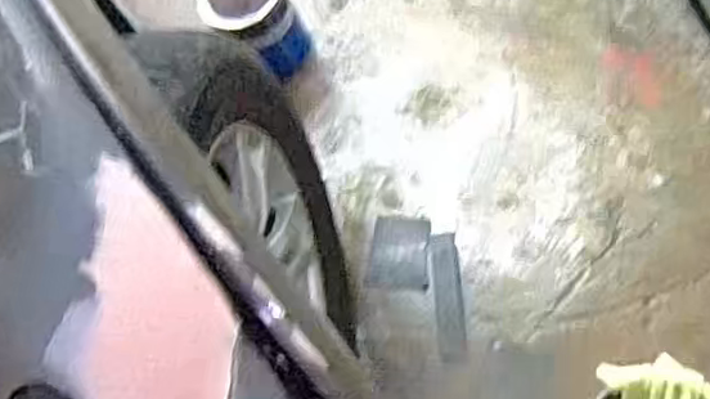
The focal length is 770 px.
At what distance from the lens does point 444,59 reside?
1669 millimetres

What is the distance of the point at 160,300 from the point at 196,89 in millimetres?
459

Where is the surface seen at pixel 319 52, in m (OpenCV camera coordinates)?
(-0.075, -0.330, 1.735)

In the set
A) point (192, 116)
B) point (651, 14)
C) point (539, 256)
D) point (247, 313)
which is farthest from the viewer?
point (651, 14)

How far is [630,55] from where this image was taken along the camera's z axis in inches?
60.92

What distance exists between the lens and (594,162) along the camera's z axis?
1480mm

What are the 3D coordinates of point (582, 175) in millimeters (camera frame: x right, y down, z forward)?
(447, -45, 1477)

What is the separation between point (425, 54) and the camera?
168.4 centimetres

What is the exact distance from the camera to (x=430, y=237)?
1468 mm

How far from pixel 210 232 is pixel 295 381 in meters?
0.13

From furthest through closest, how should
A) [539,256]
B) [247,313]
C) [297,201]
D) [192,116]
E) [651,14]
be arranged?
[651,14], [539,256], [297,201], [192,116], [247,313]

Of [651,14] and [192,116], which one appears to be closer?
[192,116]

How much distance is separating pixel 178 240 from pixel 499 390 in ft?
2.89

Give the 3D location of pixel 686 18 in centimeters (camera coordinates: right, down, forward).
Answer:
(71.9, -39.0, 156.0)

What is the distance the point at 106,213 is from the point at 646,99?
1237 mm

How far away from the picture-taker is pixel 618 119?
150.4 cm

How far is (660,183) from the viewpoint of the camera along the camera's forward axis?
141.9 centimetres

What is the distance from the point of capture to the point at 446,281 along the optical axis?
1.44 m

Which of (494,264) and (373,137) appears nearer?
(494,264)

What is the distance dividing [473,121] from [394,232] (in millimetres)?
290

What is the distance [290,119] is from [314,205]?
152 mm

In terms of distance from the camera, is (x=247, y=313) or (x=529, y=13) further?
(x=529, y=13)

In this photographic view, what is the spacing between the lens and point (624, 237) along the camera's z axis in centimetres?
140.2
